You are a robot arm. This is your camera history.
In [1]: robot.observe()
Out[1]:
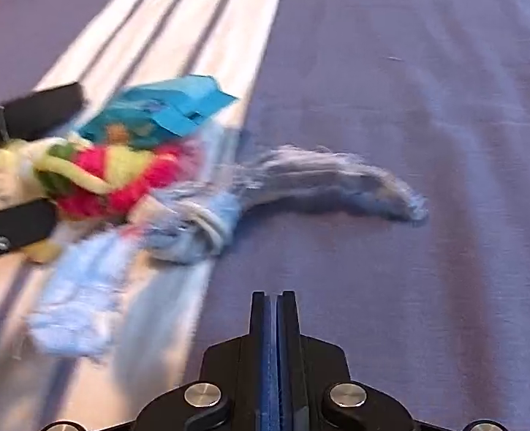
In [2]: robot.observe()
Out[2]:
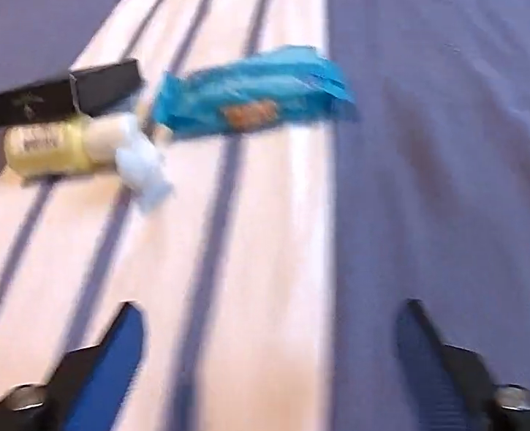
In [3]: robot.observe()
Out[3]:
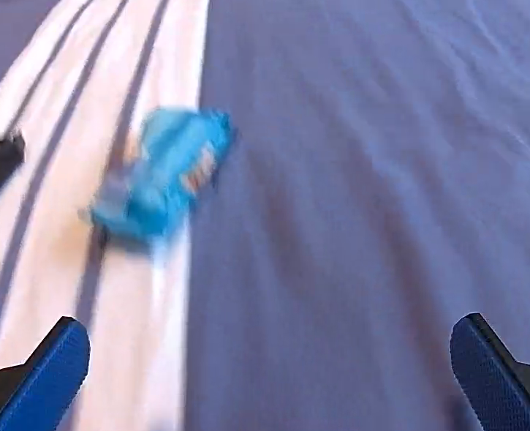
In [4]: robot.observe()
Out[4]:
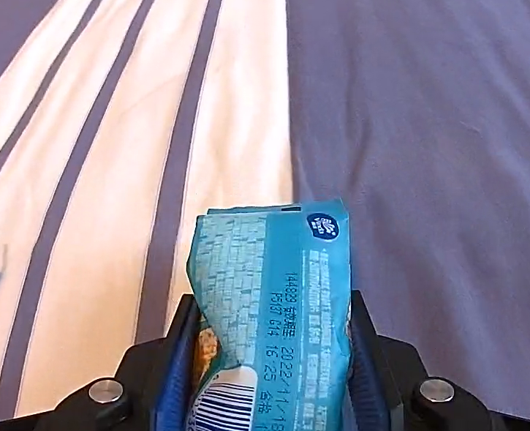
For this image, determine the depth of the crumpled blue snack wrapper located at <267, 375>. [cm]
Approximately 9.0 cm
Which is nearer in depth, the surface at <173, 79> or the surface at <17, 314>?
The surface at <17, 314>
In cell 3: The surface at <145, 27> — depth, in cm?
Approximately 38.1 cm
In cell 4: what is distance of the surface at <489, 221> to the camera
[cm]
Approximately 15.2 cm
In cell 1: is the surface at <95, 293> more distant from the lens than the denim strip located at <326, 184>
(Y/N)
N
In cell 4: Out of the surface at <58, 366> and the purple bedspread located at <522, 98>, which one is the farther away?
The purple bedspread located at <522, 98>
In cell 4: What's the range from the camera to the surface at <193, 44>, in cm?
Approximately 24.6 cm
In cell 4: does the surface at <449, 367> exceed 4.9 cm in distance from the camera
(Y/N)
Y
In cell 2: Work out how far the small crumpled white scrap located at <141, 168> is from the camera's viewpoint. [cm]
Approximately 19.7 cm
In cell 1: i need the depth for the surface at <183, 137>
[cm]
Approximately 18.6 cm
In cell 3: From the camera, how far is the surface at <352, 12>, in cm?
Approximately 36.3 cm
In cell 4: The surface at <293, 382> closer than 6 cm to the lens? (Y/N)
N
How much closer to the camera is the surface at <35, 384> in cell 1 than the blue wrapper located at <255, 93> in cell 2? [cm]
6.4 cm
